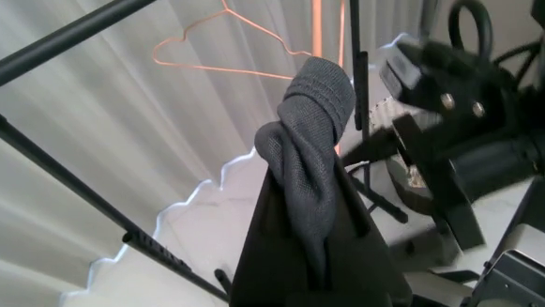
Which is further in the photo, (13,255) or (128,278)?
(128,278)

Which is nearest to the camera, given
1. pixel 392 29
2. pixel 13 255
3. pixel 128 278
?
pixel 13 255

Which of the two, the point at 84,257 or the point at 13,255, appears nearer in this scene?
the point at 13,255

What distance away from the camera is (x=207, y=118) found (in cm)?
141.3

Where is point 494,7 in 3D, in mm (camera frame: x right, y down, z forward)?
(1065, -702, 1438)

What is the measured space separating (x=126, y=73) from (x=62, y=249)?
0.824 metres

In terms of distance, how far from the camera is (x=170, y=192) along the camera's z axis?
1525 millimetres

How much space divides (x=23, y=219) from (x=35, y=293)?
38.6 centimetres

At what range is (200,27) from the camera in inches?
44.93

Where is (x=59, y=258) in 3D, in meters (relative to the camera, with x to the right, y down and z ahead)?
(-0.912, 0.450, 1.305)

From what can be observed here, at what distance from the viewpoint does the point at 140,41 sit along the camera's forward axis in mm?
1053

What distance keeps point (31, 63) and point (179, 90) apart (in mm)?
891

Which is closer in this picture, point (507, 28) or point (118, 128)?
point (118, 128)

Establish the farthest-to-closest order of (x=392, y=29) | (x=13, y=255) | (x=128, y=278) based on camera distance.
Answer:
(x=392, y=29) > (x=128, y=278) > (x=13, y=255)

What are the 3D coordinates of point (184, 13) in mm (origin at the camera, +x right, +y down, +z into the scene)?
(-313, -496, 1078)

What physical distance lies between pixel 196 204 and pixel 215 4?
0.949 metres

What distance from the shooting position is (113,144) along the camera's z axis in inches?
47.48

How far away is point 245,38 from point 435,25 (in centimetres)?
116.1

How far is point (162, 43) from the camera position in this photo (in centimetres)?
107.5

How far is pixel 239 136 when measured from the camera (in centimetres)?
157.8

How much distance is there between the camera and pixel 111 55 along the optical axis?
1.016m

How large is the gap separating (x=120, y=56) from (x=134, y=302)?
102.9 cm

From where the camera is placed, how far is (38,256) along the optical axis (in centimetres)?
122.6
